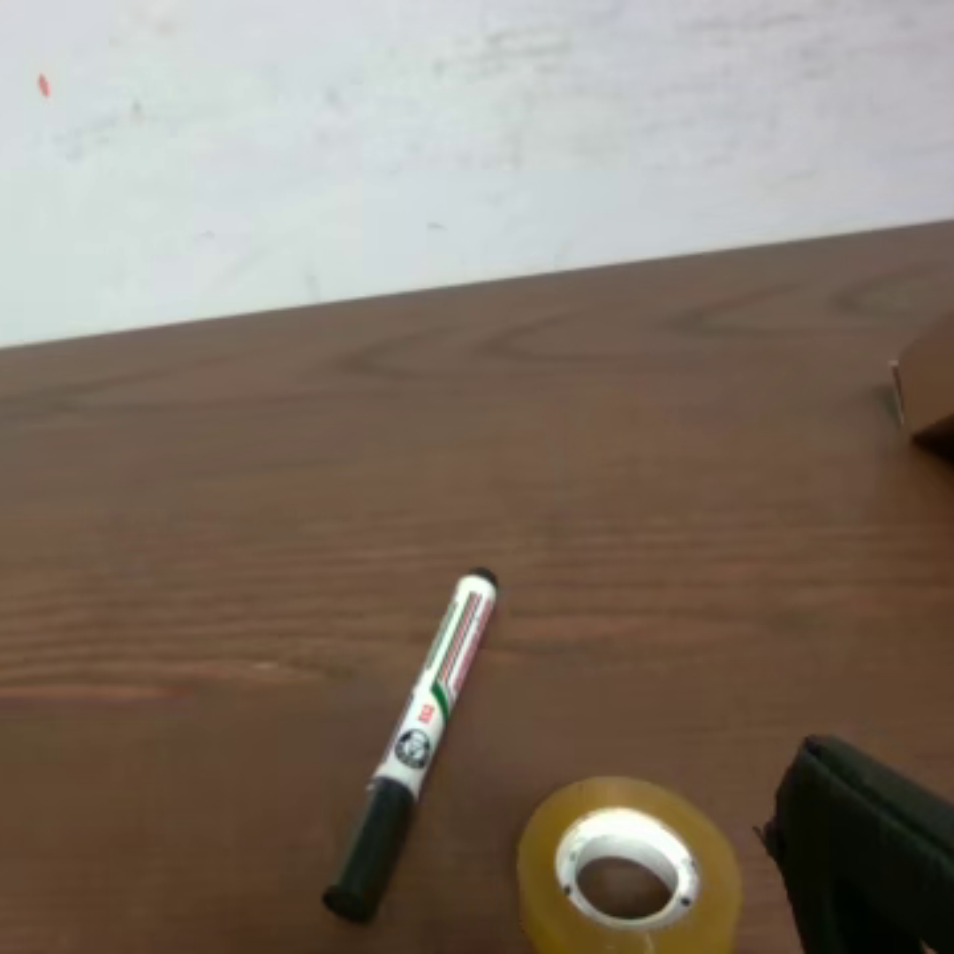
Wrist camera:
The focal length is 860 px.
Input: am i left of the tape roll
Yes or no?
Output: Yes.
Input: Please find the distance between the black-capped white marker and the gripper's fingertips. In metres, please. No need to be exact.
Output: About 0.16 meters straight-line.
Input: up/down in my cam frame to face the tape roll
Output: Go down.
